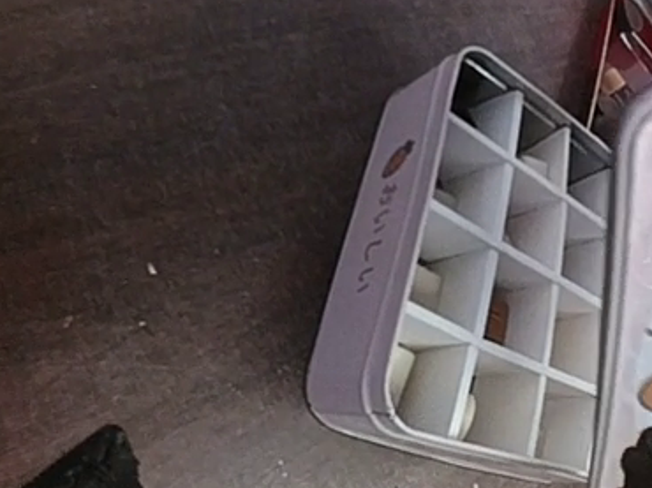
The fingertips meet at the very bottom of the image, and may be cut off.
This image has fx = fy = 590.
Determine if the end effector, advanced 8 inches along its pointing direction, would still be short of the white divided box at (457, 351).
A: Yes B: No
B: No
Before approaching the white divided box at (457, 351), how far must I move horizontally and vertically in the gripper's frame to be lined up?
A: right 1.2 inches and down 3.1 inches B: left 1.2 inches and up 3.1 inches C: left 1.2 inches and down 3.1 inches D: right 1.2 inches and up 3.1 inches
A: right 1.2 inches and down 3.1 inches
